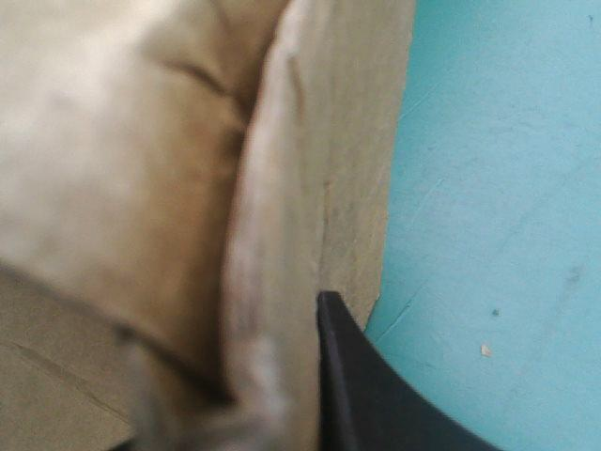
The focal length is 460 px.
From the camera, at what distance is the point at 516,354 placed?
0.193m

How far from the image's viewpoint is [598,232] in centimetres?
20.2

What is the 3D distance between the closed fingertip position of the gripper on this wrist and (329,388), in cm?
4.4

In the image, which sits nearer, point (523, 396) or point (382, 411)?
point (382, 411)

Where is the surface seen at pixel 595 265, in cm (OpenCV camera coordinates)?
(12.5, 2.6, 19.8)

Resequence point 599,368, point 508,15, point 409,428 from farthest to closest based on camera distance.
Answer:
point 508,15, point 599,368, point 409,428

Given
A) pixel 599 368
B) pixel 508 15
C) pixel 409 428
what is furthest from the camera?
pixel 508 15

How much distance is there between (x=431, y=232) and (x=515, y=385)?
72 millimetres

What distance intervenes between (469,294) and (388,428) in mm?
155

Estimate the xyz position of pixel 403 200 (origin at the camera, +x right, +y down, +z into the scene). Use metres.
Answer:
(0.051, -0.002, 0.229)

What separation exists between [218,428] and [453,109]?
214 millimetres

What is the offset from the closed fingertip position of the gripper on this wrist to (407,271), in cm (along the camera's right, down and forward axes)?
(4.9, -0.1, 9.4)

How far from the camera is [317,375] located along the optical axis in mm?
85

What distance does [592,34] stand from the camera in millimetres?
236

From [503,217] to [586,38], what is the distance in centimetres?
10.5

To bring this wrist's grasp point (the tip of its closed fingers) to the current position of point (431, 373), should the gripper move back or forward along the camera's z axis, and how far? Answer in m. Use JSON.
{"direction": "forward", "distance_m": 0.076}

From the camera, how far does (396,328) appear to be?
209mm

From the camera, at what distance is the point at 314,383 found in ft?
0.266

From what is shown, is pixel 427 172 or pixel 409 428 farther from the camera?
pixel 427 172

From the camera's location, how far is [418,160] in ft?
0.772

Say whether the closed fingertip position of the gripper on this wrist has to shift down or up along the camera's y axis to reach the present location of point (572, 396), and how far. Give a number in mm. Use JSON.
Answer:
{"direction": "down", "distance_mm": 43}

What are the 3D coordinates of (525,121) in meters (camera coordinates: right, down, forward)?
(0.110, -0.040, 0.228)

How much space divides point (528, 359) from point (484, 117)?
0.115m

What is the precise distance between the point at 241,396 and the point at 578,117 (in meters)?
0.218

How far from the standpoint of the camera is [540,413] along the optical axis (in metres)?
0.183

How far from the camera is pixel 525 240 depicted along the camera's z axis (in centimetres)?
20.9
